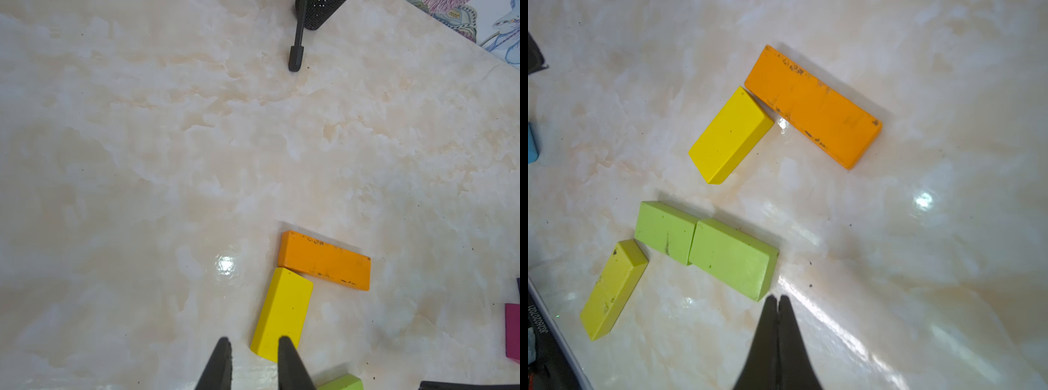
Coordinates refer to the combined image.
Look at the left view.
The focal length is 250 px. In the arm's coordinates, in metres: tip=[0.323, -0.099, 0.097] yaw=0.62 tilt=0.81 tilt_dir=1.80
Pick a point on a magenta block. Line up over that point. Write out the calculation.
Magenta block: at (519, 335)
Where the gripper would land: (211, 321)
Offset right in the image ~ 0.356 m
Offset up in the image ~ -0.031 m
Image right, in the arm's axes = (cos(yaw), sin(yaw)) = (cos(0.62), sin(0.62)) = (0.814, 0.581)
Image up, in the arm's axes = (-sin(yaw), cos(yaw)) = (-0.581, 0.814)
Move = offset right * image right + offset up * image up = 0.356 * (0.814, 0.581) + (-0.031) * (-0.581, 0.814) = (0.308, 0.182) m
Goal = tip + move = (0.323, -0.099) + (0.308, 0.182) = (0.631, 0.083) m
Distance to move = sqrt(0.308**2 + 0.182**2) = 0.358 m
Lined up already (within 0.02 m)? 0.358 >= 0.02, so no
